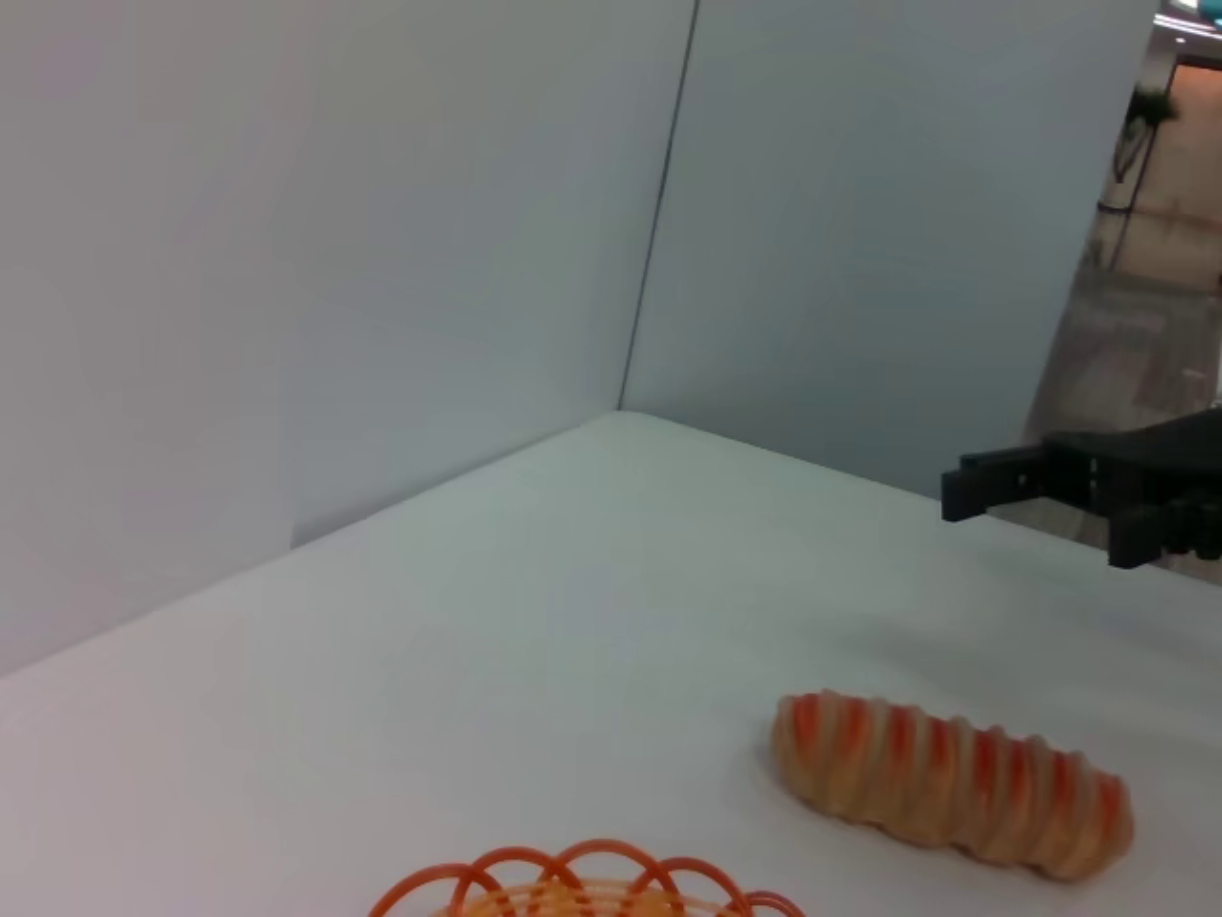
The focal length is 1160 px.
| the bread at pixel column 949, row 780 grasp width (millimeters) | 51 |
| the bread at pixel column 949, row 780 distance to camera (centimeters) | 43.7 |
